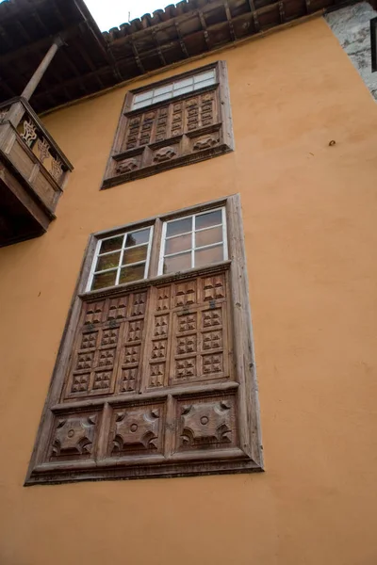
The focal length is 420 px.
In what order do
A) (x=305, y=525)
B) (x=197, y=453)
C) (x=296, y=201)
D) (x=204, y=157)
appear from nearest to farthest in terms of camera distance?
(x=305, y=525) < (x=197, y=453) < (x=296, y=201) < (x=204, y=157)

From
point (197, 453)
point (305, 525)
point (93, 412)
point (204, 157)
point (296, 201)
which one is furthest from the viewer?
point (204, 157)

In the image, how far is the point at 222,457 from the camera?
2.82 m

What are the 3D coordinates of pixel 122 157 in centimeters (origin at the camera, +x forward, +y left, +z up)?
(609, 96, 180)

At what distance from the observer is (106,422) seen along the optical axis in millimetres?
3338

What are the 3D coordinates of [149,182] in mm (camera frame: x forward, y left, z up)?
(5438, 502, 1288)

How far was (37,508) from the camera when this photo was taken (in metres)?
3.11

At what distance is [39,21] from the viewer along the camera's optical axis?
6.85m

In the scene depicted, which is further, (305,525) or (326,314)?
(326,314)

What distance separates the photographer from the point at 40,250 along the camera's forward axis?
516 cm

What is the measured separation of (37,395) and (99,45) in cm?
618

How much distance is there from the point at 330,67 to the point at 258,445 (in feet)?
16.8

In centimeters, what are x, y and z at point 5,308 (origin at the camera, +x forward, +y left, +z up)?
(465, 201, -28)

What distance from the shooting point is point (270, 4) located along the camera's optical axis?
6934mm

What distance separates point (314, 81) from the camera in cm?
562

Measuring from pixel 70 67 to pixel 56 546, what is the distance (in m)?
7.47

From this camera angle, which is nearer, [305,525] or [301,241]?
[305,525]

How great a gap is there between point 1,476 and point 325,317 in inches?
112

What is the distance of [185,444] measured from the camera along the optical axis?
303cm

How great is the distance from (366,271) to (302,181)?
1.40m

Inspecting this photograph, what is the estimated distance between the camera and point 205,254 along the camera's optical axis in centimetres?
425

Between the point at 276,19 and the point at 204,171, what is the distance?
377 cm

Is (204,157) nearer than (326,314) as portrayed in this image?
No
